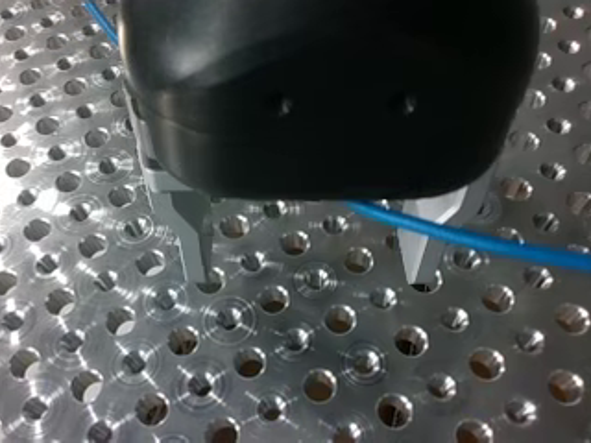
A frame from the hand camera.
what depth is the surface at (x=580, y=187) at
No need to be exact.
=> I'd say 18 cm.
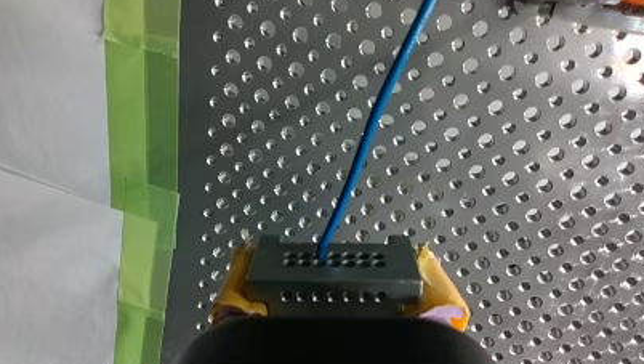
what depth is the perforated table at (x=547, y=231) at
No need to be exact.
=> I'd say 30 cm.
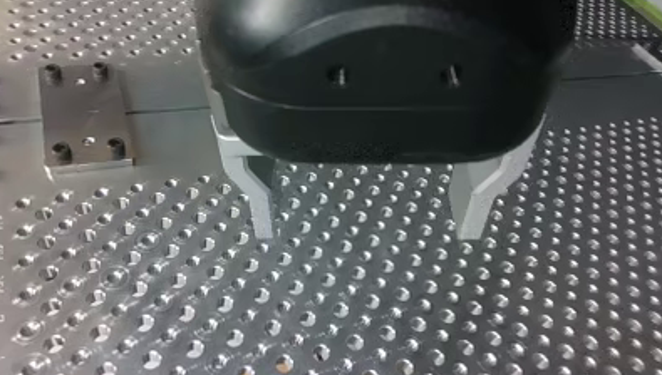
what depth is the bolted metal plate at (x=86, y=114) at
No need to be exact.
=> I'd say 34 cm.
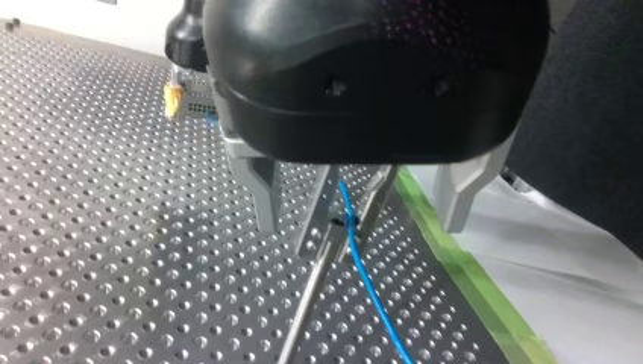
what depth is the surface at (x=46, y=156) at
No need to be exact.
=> I'd say 40 cm.
